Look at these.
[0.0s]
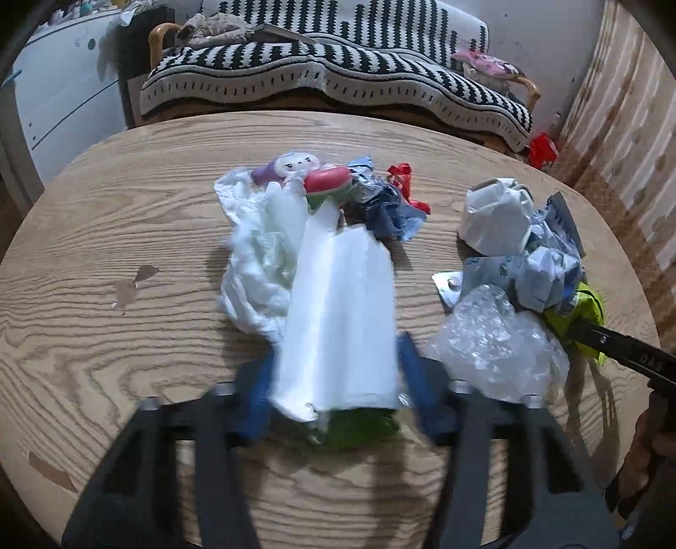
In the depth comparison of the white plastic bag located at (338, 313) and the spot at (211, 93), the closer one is the white plastic bag located at (338, 313).
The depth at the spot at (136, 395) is one hundred millimetres.
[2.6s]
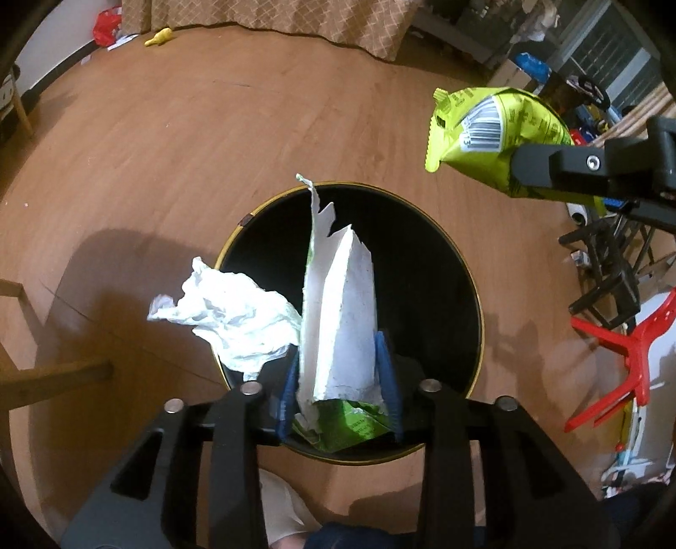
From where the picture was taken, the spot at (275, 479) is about three hundred nine millimetres away.
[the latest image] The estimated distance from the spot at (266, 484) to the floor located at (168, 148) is seven hundred forty-five millimetres.
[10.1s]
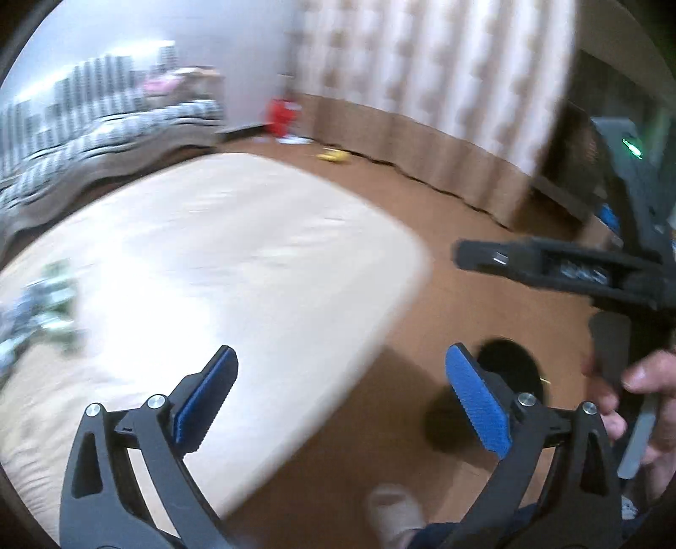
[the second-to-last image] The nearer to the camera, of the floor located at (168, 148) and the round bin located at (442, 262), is the round bin.
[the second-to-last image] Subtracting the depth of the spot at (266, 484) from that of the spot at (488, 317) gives two hundred ninety-six millimetres.
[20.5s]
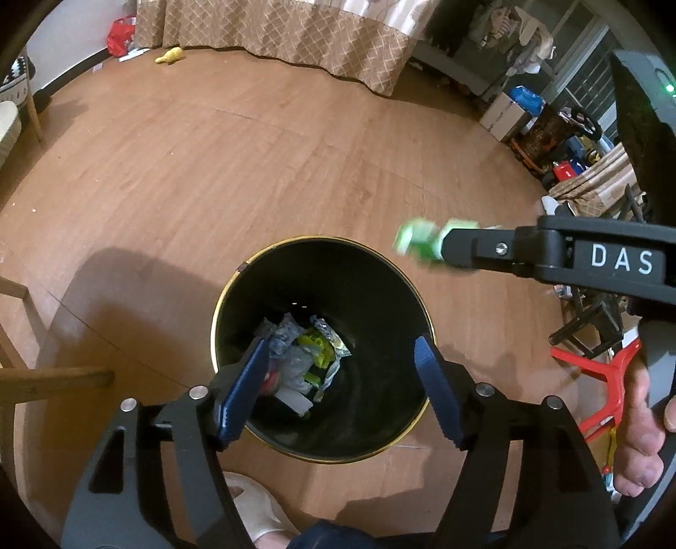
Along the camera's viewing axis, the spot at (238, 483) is three hundred twelve millimetres out.
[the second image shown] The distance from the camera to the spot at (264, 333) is one hundred twenty-one millimetres.
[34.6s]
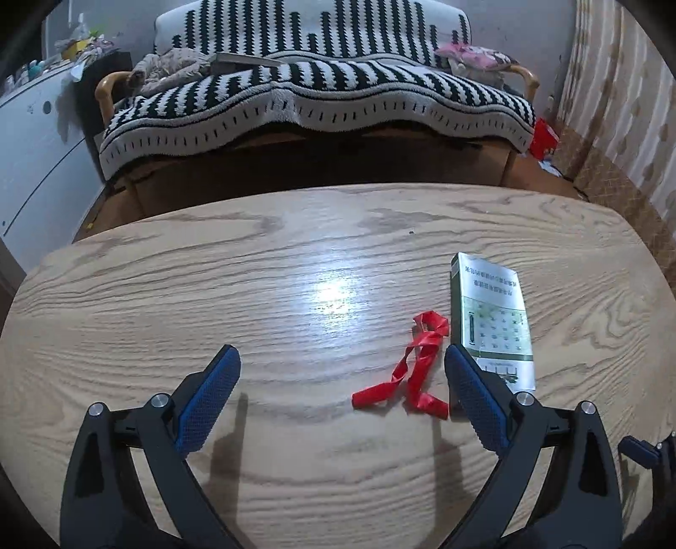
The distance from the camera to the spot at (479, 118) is six hundred seventy-eight millimetres.
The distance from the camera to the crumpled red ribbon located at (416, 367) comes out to one hundred sixteen millimetres.
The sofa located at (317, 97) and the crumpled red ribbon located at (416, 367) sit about seven hundred one millimetres from each other.
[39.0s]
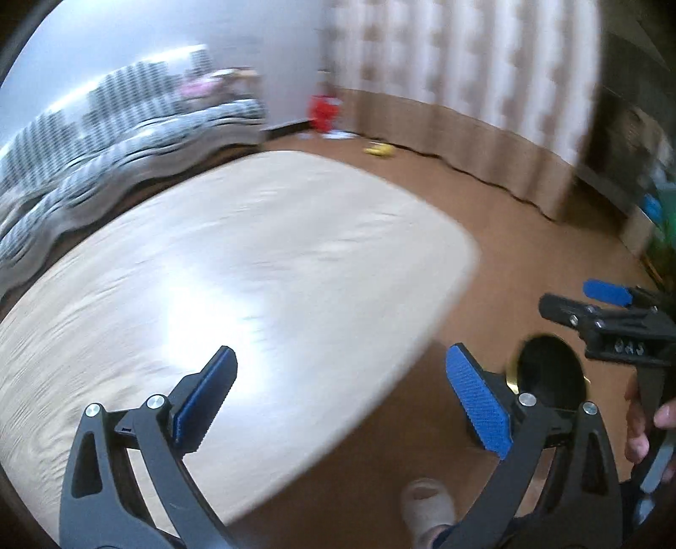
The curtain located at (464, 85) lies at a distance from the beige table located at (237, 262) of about one thousand seven hundred seventy-seven millimetres.
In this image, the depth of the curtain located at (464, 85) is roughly one thousand two hundred millimetres.
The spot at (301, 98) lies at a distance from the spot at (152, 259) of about two thousand two hundred eight millimetres.
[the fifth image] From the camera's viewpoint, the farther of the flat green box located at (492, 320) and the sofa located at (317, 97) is the sofa.
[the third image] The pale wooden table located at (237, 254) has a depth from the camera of two hundred eighty-two millimetres.
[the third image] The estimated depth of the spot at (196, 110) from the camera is eight hundred forty millimetres.
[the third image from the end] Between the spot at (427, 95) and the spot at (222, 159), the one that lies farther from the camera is the spot at (427, 95).
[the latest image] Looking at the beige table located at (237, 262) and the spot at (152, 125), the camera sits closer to the beige table located at (237, 262).
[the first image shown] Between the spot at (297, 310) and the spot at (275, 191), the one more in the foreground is the spot at (297, 310).
